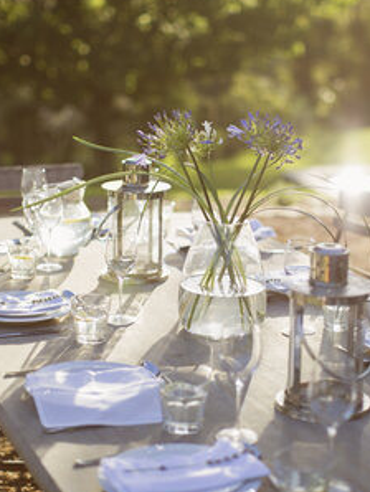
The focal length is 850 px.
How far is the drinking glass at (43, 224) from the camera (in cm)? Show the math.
Opposite edges: (44, 185), (48, 273)
Physical size ≈ 35.6 cm
Size in pixels = sqrt((48 - 44)^2 + (273 - 185)^2) = 88 px
Depth = focal length * physical size / size in pixels = 850 * 35.6 / 88 = 343.9 cm
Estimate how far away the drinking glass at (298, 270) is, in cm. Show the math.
Opposite edges: (308, 238), (307, 334)
Physical size ≈ 32.3 cm
Size in pixels = sqrt((308 - 307)^2 + (334 - 238)^2) = 96 px
Depth = focal length * physical size / size in pixels = 850 * 32.3 / 96 = 286.0 cm
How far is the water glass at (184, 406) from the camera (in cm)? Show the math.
Opposite edges: (184, 366), (184, 437)
Physical size ≈ 16.0 cm
Size in pixels = 437 - 366 = 71 px
Depth = focal length * physical size / size in pixels = 850 * 16.0 / 71 = 191.5 cm
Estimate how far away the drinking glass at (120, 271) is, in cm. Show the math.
Opposite edges: (125, 228), (123, 326)
Physical size ≈ 34.9 cm
Size in pixels = sqrt((125 - 123)^2 + (326 - 228)^2) = 98 px
Depth = focal length * physical size / size in pixels = 850 * 34.9 / 98 = 302.7 cm
